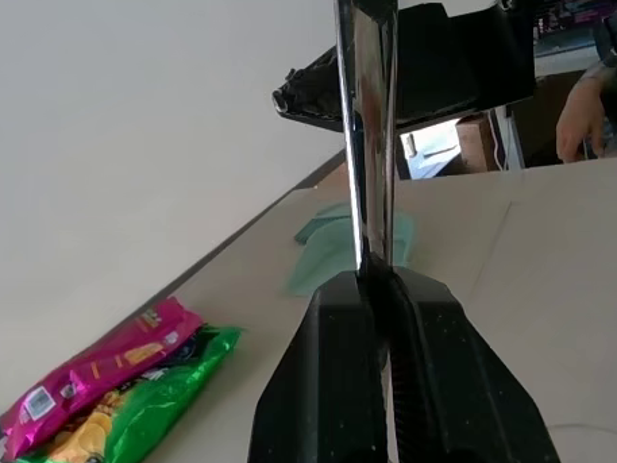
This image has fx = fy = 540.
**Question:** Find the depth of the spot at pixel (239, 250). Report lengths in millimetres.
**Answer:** Somewhere near 756 mm.

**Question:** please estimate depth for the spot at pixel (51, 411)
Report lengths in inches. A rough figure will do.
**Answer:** Somewhere near 18 in.

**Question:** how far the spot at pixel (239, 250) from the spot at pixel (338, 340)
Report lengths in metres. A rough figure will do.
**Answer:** roughly 0.69 m

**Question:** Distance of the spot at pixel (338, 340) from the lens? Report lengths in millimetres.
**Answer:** It's 69 mm away.

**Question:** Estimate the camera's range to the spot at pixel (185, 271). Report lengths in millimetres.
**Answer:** Its depth is about 880 mm.

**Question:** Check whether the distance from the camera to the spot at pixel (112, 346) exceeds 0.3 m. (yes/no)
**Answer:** yes

